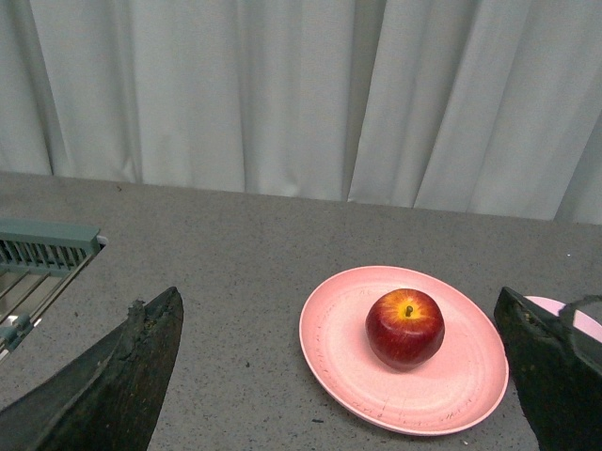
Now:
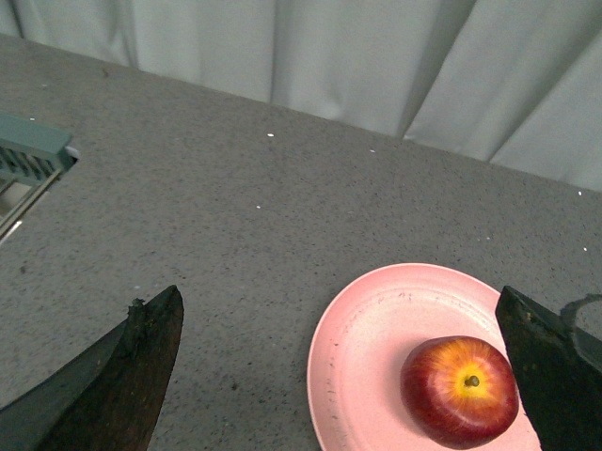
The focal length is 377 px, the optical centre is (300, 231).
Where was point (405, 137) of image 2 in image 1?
[349, 200]
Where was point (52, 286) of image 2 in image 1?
[100, 321]
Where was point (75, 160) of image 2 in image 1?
[103, 245]
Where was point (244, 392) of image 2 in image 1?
[255, 367]
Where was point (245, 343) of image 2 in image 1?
[251, 336]
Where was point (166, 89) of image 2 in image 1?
[165, 193]
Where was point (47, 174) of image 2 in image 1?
[78, 262]
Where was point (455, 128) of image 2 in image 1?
[382, 186]
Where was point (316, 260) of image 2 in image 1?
[296, 281]
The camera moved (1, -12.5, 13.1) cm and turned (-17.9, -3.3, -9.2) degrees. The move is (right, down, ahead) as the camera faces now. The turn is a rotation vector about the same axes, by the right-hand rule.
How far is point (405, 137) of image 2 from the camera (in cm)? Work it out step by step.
In image 1: (349, 200)
Lens distortion: small
With the camera's turn undone = (349, 200) rotated by (17.9, 3.3, 9.2) degrees = (391, 85)
Disparity in y = 85 - 137 = -52 px
Pixels from centre = 85 - 231 = -146 px
Depth = (focal length · move down - pixels from centre · move ahead) / disparity = (377 · (-12.5) - (-146) · 13.1) / (-52) = (-4712.5 - (-1912.6)) / (-52) = -2799.9 / (-52) = 53.8 cm
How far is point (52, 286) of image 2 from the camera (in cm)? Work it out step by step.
In image 1: (100, 321)
Lens distortion: small
With the camera's turn undone = (100, 321) rotated by (17.9, 3.3, 9.2) degrees = (127, 171)
Disparity in y = 171 - 286 = -115 px
Pixels from centre = 171 - 231 = -60 px
Depth = (focal length · move down - pixels from centre · move ahead) / disparity = (377 · (-12.5) - (-60) · 13.1) / (-115) = (-4712.5 - (-786)) / (-115) = -3926.5 / (-115) = 34.1 cm
